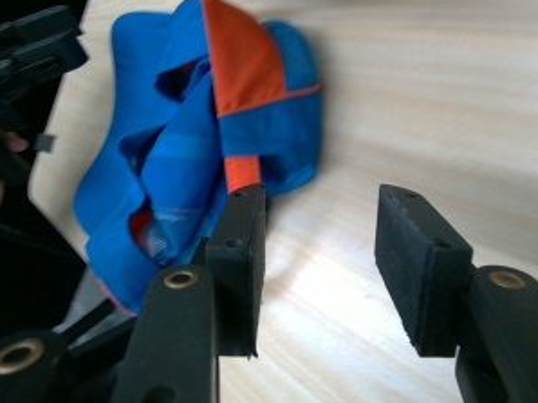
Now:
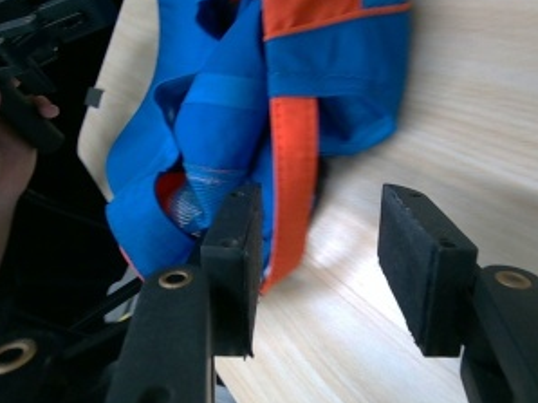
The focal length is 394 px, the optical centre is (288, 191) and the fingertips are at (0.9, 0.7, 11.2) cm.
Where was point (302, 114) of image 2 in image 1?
[248, 167]
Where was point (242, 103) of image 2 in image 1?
[200, 156]
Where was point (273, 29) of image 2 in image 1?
[224, 108]
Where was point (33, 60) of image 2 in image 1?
[5, 100]
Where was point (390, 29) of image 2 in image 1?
[307, 105]
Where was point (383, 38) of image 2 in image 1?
[301, 112]
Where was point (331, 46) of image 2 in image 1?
[265, 119]
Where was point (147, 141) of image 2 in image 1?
[111, 185]
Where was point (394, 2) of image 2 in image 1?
[308, 85]
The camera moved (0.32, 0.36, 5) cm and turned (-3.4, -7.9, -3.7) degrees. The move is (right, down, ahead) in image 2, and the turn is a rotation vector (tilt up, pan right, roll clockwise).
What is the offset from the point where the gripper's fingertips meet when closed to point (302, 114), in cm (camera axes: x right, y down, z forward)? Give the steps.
In image 1: (248, 167)
Lens distortion: small
Without the rotation = (248, 167) rotated by (3.4, 7.9, 3.7) degrees = (305, 143)
Disparity in y = 143 - 114 = 29 px
Pixels from centre = 143 - 191 = -48 px
Depth = (focal length * move down - pixels from centre * move ahead) / disparity = (394 * 0.36 - (-48) * 5) / 29 = (141.84 - (-240)) / 29 = 381.84 / 29 = 13.2 cm
Right of the camera = (x - centre x) * depth / focal length = (302 - 288) * 13.2 / 394 = 0.5 cm
Down from the camera = (y - centre y) * depth / focal length = (114 - 191) * 13.2 / 394 = -2.6 cm
Offset = (right, down, depth) - fingertips = (0.5, -2.6, 13.2) - (0.9, 0.7, 11.2) = (-0.4, -3.3, 2.0) cm
Between the fingers? no
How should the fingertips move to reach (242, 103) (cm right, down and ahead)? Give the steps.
In image 1: (200, 156)
Lens distortion: small
Without the rotation = (200, 156) rotated by (3.4, 7.9, 3.7) degrees = (258, 129)
Disparity in y = 129 - 103 = 26 px
Pixels from centre = 129 - 191 = -62 px
Depth = (focal length * move down - pixels from centre * move ahead) / disparity = (394 * 0.36 - (-62) * 5) / 26 = (141.84 - (-310)) / 26 = 451.84 / 26 = 17.4 cm
Right of the camera = (x - centre x) * depth / focal length = (242 - 288) * 17.4 / 394 = -2.0 cm
Down from the camera = (y - centre y) * depth / focal length = (103 - 191) * 17.4 / 394 = -3.9 cm
Offset = (right, down, depth) - fingertips = (-2.0, -3.9, 17.4) - (0.9, 0.7, 11.2) = (-2.9, -4.6, 6.2) cm
Between the fingers? no
